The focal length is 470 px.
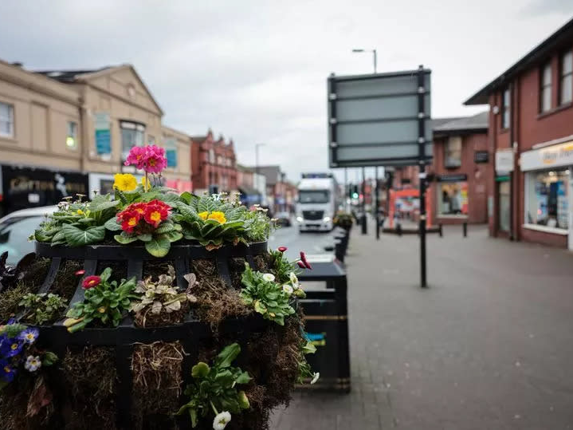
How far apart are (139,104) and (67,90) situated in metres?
8.03

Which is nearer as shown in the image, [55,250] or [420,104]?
[55,250]

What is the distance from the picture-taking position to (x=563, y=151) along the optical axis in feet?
51.2

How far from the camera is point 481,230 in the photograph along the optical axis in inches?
1154

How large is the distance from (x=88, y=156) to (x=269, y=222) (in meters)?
27.2

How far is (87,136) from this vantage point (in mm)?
26881

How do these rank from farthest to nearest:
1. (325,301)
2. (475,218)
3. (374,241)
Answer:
(475,218) > (374,241) > (325,301)

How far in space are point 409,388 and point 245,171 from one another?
223 ft

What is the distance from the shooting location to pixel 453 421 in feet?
12.7

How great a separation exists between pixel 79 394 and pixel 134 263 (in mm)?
518

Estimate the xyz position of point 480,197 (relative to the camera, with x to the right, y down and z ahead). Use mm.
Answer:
(14607, -1318, 35325)

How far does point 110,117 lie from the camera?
28959mm

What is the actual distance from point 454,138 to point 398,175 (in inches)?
906

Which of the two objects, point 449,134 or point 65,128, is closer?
point 65,128

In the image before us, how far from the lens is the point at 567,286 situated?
971 cm

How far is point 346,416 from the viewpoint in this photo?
158 inches

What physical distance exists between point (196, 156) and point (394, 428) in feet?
166

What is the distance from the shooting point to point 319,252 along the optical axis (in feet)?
31.5

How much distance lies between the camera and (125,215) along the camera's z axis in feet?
6.10

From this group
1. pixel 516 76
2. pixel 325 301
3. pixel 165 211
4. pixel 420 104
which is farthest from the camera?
pixel 516 76

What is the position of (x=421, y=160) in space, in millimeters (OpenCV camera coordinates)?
(2655, -1068, 9268)

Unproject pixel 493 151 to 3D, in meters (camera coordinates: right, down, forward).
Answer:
(10.19, -3.13, 23.12)
